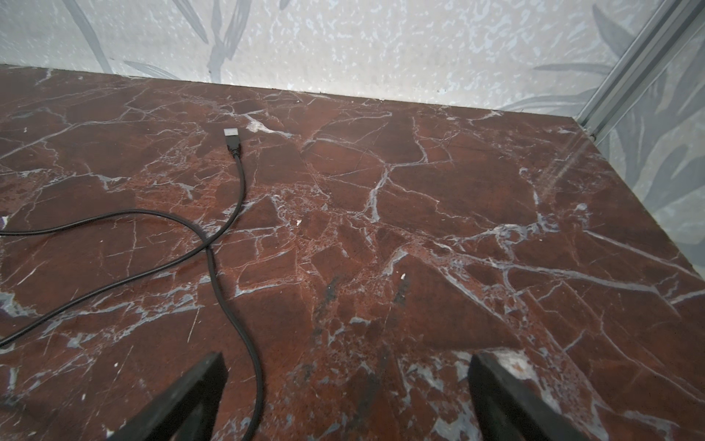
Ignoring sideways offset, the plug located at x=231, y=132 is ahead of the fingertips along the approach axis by 10.0in.
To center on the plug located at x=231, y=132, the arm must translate left.
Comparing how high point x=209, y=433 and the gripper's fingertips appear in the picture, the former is lower.
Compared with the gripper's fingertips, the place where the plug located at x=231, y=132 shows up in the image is higher.
